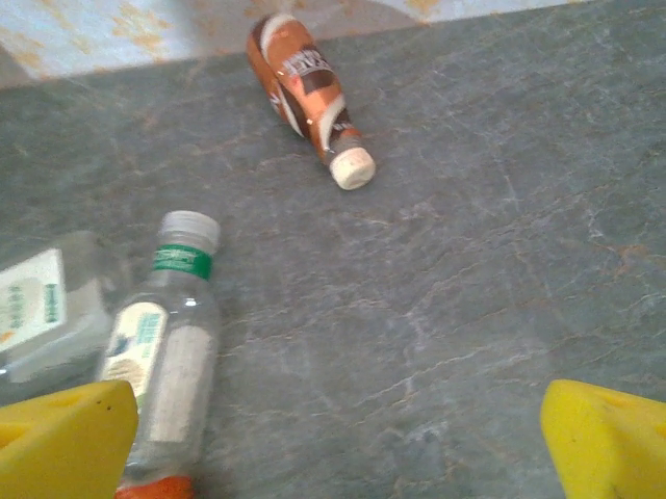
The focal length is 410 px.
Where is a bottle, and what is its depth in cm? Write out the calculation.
Location: (299, 82)
Opposite edges: (284, 119), (340, 85)
Size in pixels = √((340 - 284)² + (119 - 85)²) = 66 px
True size ≈ 5.3 cm
Depth = focal length × true size / size in pixels = 410 × 5.3 / 66 = 32.9 cm
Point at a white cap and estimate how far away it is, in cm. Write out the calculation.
Location: (352, 166)
Opposite edges: (335, 180), (369, 157)
Size in pixels = √((369 - 335)² + (180 - 157)²) = 41 px
True size ≈ 3.1 cm
Depth = focal length × true size / size in pixels = 410 × 3.1 / 41 = 31.0 cm
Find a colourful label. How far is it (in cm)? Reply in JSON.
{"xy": [139, 326], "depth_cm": 24.0}
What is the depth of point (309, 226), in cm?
32.1
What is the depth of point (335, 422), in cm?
25.6
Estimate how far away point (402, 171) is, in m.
0.33
